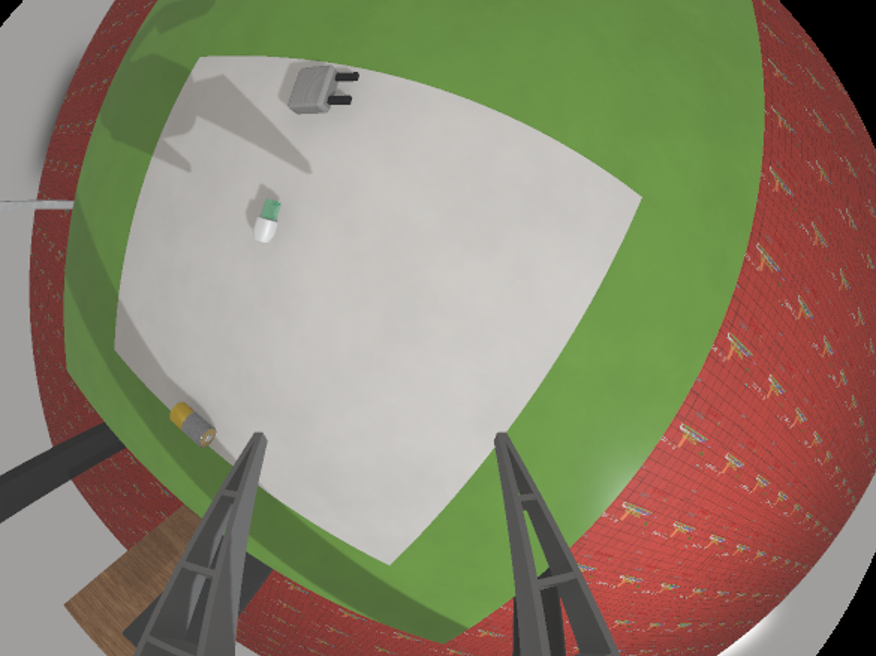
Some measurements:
(1) Distance the end effector must still advance to come level with the charger seen at (319, 90) (centimetres)?
Solution: 18.9
(2) distance from camera to the point at (195, 95) (centimetres)?
Solution: 21.0
(3) What distance separates the plug seen at (267, 220) from the camera (centimetres)?
Solution: 20.9
(4) Find the left/right offset of the plug seen at (267, 220) relative to the tips of the gripper. Give it in centimetres. Positive means right.
Solution: -8.9
